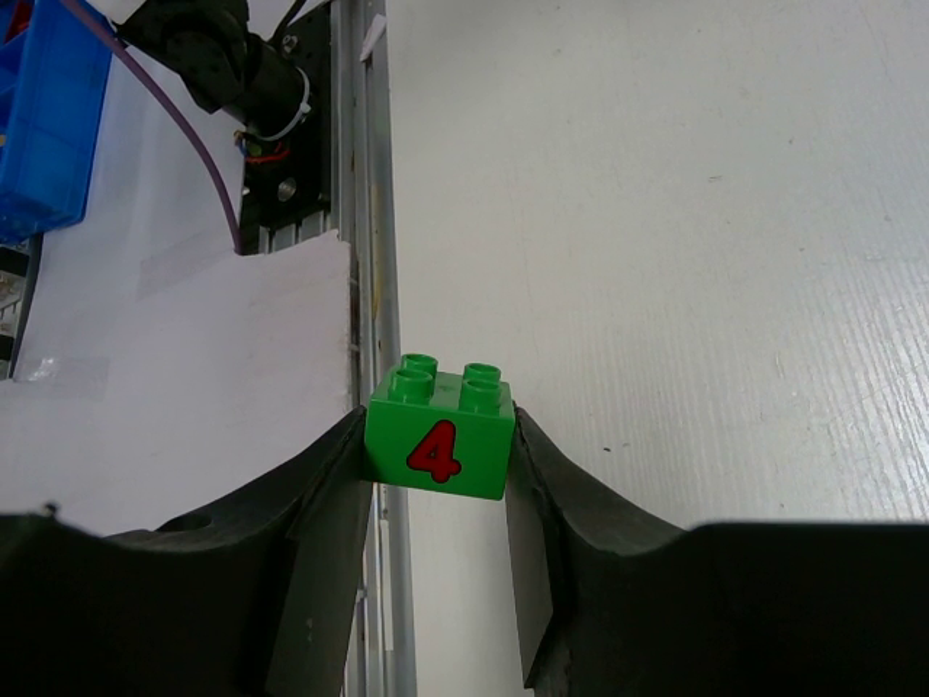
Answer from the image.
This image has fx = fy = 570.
(1) open gripper how much for the green brick at x=414, y=405?
A. 31 millimeters B. 15 millimeters C. 3 millimeters D. 7 millimeters
Solution: A. 31 millimeters
